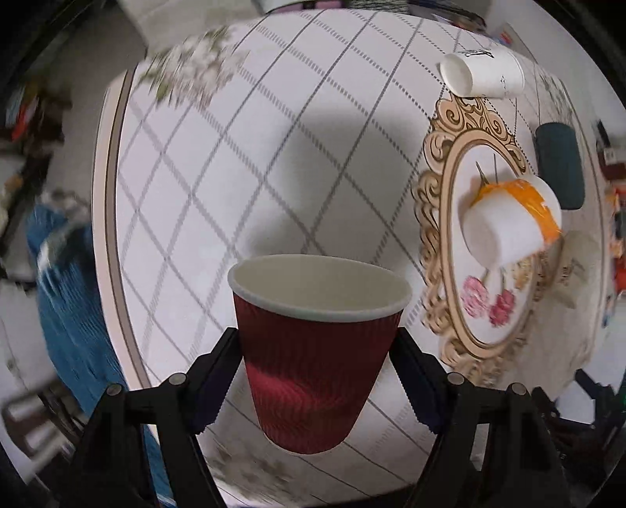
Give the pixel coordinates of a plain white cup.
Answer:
(483, 74)

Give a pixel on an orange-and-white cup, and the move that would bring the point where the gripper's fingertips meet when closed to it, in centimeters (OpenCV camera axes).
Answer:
(513, 223), offset (17.3, -7.1, 2.3)

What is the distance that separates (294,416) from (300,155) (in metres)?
0.201

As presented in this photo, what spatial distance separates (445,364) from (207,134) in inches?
14.04

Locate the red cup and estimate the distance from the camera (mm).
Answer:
(317, 360), 81 mm

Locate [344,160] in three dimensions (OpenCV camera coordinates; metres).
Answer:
(0.027, -0.096, 0.204)

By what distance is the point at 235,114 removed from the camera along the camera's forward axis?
196 mm

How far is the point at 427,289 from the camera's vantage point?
218 mm

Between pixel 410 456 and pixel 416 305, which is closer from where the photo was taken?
pixel 416 305

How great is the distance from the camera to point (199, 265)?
0.212m

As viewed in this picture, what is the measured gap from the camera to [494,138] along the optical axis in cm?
20.1

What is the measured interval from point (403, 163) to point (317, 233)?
0.108 meters

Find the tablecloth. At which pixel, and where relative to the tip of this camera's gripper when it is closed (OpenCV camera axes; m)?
[250,129], offset (-0.061, -0.165, 0.068)

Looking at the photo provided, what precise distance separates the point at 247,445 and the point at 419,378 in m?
0.280

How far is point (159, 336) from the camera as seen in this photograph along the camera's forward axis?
21.9 centimetres

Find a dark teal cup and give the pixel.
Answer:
(560, 164)

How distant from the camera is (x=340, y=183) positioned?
20.6 cm

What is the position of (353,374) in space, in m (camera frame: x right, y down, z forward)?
(0.015, 0.043, 0.087)

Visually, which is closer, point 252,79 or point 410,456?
point 252,79

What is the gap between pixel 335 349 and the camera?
80mm

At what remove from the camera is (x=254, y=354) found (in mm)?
92

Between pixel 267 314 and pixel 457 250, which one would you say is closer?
pixel 267 314
